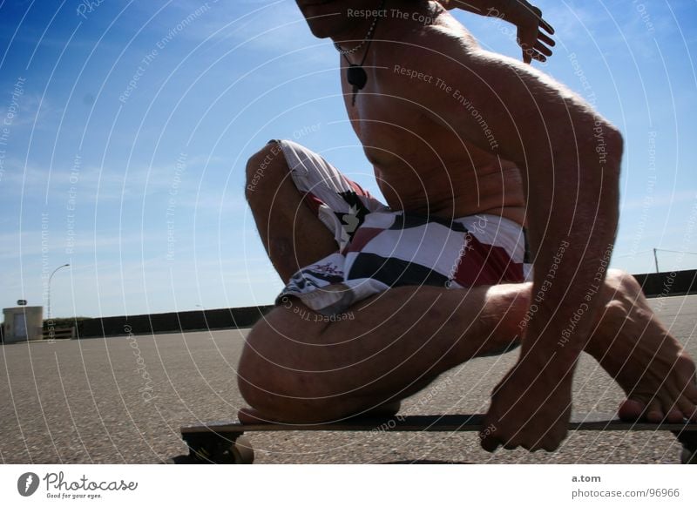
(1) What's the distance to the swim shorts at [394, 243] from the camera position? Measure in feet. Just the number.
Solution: 5.1
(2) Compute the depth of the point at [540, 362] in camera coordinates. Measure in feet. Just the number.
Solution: 4.2
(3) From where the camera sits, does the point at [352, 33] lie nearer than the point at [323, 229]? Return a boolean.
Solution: True
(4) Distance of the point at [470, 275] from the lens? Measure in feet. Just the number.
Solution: 5.1
